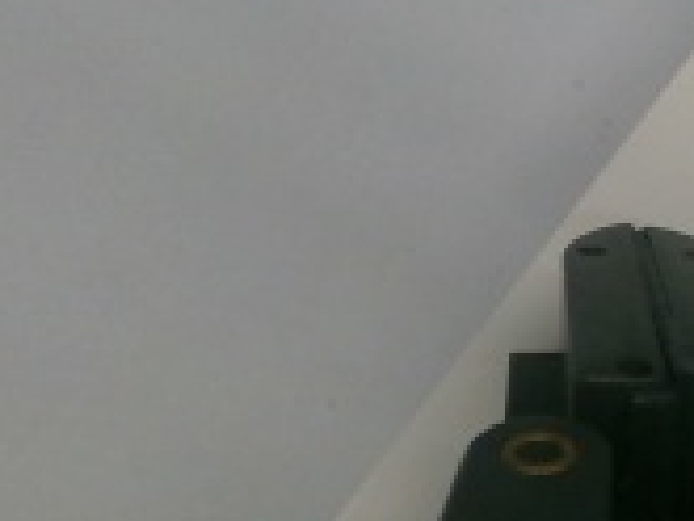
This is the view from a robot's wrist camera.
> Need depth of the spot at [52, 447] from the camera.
The camera is 139 mm from the spot at [52, 447].
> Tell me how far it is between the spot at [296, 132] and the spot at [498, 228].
Approximately 37 mm.
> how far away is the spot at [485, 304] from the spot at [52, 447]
approx 65 mm
